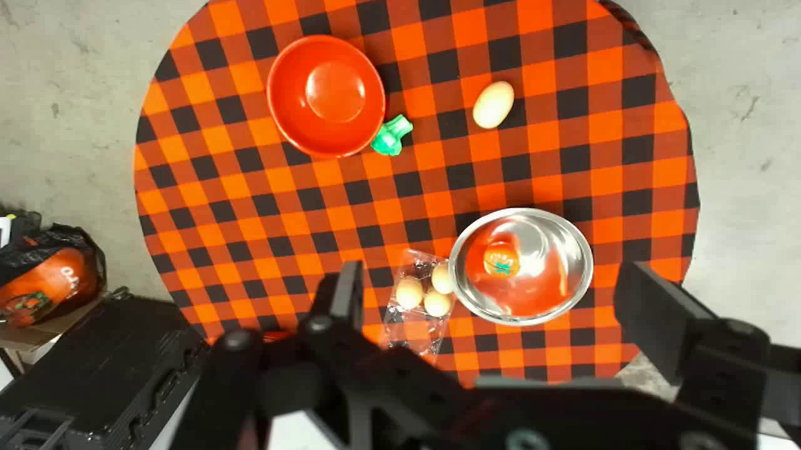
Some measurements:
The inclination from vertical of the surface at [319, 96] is 87°.
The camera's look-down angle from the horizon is 61°.
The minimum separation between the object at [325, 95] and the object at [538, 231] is 7 in.
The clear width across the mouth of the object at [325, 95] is 6 in.
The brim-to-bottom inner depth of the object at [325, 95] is 2 in.
